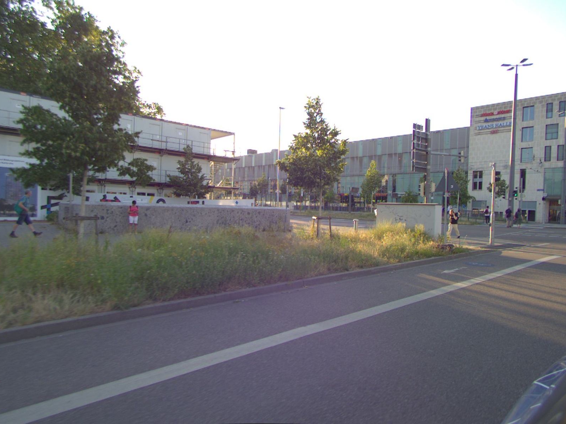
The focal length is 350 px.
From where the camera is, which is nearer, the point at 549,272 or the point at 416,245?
the point at 549,272

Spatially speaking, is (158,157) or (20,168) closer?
(20,168)

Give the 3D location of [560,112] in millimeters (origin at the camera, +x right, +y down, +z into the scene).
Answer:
(45649, -15736, 60438)

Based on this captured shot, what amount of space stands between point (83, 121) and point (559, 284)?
36.0 ft

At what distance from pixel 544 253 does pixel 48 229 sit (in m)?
20.2

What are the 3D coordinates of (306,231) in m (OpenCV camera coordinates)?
(1.00, 0.82, 14.97)

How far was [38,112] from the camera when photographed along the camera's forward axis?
8.36 m

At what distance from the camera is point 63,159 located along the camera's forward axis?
7.13m

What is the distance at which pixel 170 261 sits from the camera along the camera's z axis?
19.3 ft

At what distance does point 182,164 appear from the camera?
28154mm

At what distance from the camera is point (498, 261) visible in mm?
10537

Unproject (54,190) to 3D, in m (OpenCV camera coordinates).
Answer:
(-15.77, -1.42, 23.37)

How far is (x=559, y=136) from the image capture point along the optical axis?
60.5 m

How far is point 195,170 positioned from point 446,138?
5860 cm

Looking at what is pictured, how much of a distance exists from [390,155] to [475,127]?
17676 millimetres

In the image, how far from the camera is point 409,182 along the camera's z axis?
78168 mm

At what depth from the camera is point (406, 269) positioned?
29.5ft

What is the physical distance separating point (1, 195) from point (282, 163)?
19.2 metres

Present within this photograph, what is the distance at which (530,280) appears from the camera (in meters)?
7.91

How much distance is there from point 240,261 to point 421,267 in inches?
193

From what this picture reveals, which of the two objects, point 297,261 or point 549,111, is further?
point 549,111

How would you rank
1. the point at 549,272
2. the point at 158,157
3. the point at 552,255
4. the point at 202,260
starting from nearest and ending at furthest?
the point at 202,260, the point at 549,272, the point at 552,255, the point at 158,157

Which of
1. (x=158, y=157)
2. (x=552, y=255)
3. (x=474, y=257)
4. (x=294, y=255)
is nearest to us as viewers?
(x=294, y=255)
